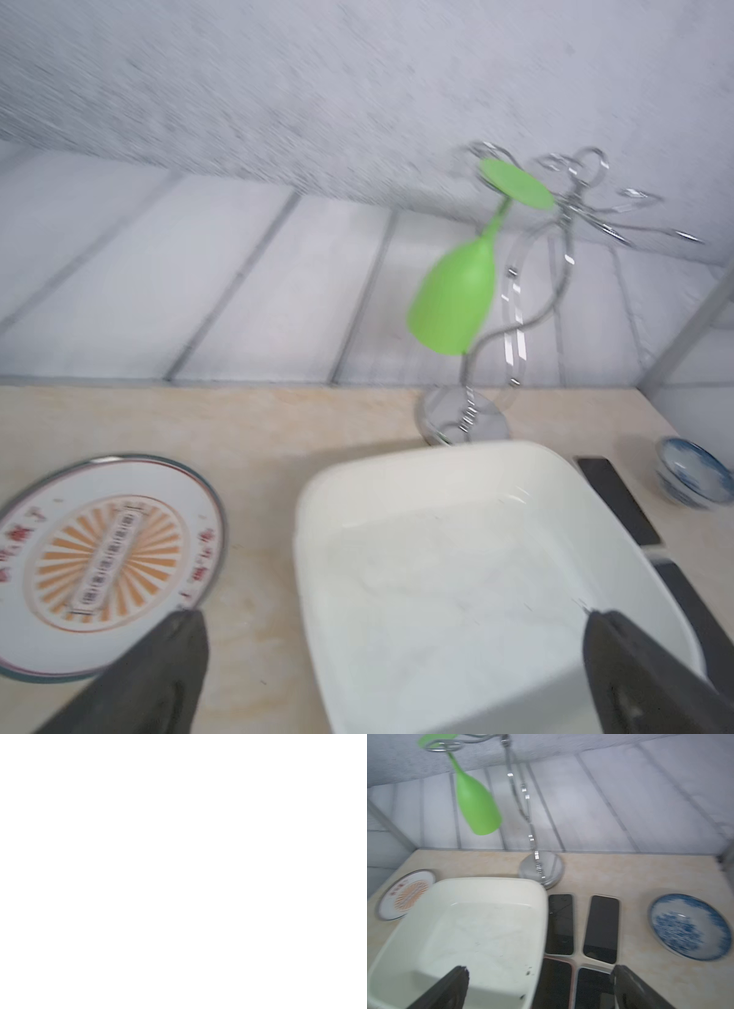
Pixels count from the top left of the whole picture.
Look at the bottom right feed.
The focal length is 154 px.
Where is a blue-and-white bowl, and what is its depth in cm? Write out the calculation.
Location: (690, 927)
Edges: (679, 954), (701, 900)
Size in pixels = sqrt((701 - 679)^2 + (954 - 900)^2) = 58 px
Real size: about 10.1 cm
Distance from the camera = focal length * real size / size in pixels = 154 * 10.1 / 58 = 26.8 cm
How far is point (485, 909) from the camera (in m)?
0.429
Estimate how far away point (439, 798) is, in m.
0.521
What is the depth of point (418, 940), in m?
0.383
